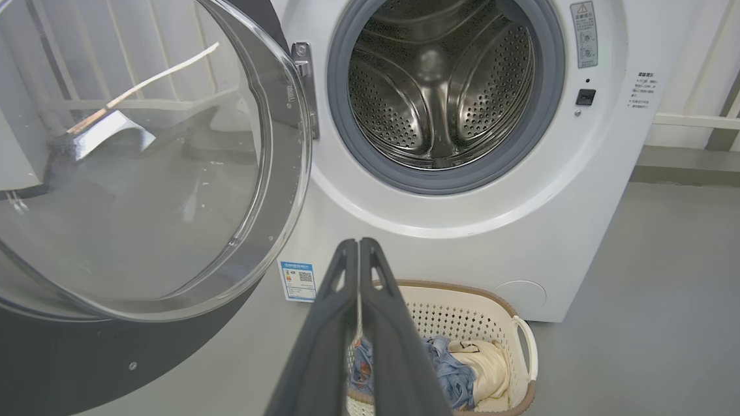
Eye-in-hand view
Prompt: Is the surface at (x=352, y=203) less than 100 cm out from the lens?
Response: Yes

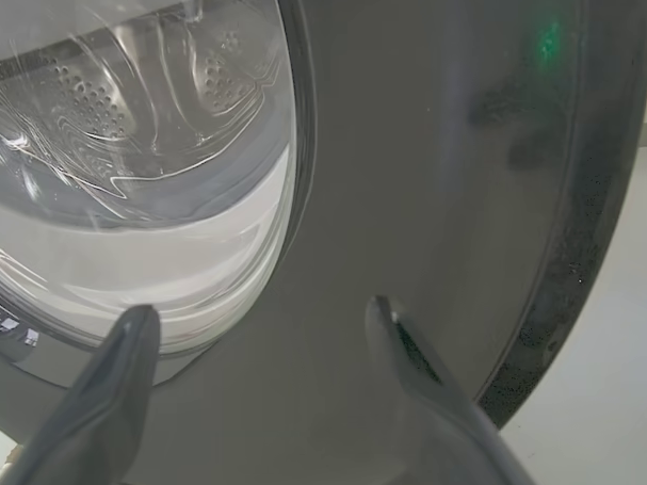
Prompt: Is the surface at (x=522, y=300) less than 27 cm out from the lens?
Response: Yes

